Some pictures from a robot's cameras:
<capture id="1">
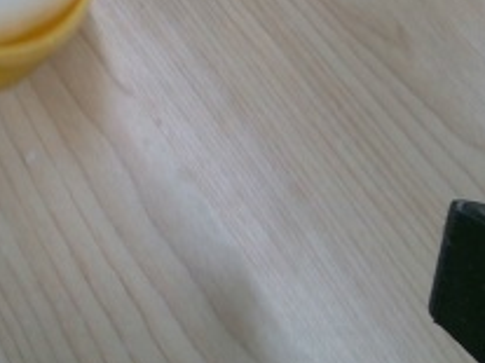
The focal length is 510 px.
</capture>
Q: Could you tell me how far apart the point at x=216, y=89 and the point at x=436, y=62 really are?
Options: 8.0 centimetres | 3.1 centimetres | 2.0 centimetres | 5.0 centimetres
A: 8.0 centimetres
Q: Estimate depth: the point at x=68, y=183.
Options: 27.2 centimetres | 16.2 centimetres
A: 16.2 centimetres
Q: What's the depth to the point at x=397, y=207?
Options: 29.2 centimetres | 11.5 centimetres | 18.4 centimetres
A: 18.4 centimetres
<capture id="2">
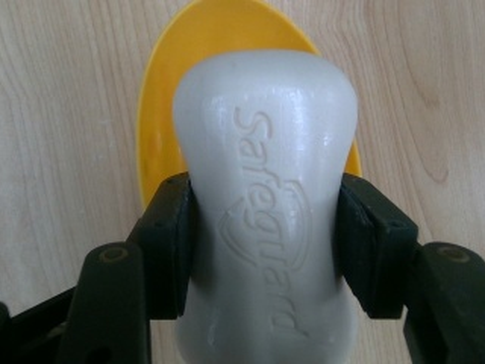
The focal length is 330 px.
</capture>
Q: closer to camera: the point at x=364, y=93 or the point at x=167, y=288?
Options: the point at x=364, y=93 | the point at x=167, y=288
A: the point at x=167, y=288
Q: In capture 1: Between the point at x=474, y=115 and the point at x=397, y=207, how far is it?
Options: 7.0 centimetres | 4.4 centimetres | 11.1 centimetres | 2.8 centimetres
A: 4.4 centimetres
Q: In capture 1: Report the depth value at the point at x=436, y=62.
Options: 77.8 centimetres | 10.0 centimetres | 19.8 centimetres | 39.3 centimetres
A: 19.8 centimetres
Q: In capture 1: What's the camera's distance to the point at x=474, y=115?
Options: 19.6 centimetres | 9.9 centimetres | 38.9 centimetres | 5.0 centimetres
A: 19.6 centimetres
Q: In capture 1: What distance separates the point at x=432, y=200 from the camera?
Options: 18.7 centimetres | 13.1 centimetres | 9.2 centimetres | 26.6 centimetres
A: 18.7 centimetres
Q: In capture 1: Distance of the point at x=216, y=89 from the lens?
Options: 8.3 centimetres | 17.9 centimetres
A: 17.9 centimetres
